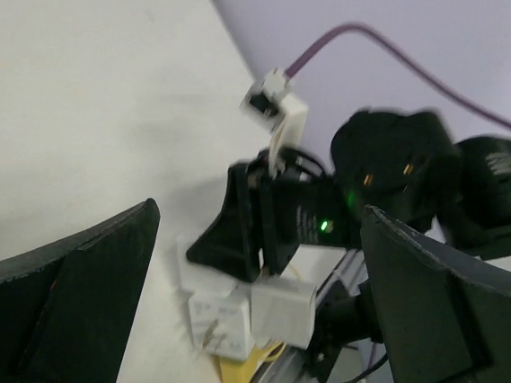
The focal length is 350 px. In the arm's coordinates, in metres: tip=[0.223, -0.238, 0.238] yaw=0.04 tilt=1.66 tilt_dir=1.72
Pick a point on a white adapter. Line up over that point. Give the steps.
White adapter: at (283, 302)
Where the gripper would land: (25, 343)
Gap right in the image ~ 0.148 m
Gap up in the image ~ 0.051 m
Image right, in the arm's axes = (cos(yaw), sin(yaw)) = (cos(0.04), sin(0.04)) = (0.999, 0.040)
Image up, in the arm's axes = (-sin(yaw), cos(yaw)) = (-0.040, 0.999)
Move = gap right * image right + gap up * image up = 0.148 * (0.999, 0.040) + 0.051 * (-0.040, 0.999) = (0.146, 0.057) m
Target = tip + move = (0.223, -0.238) + (0.146, 0.057) = (0.369, -0.181) m
Distance to move = sqrt(0.146**2 + 0.057**2) = 0.157 m
Lined up to begin with (within 0.02 m)? 0.157 >= 0.02, so no
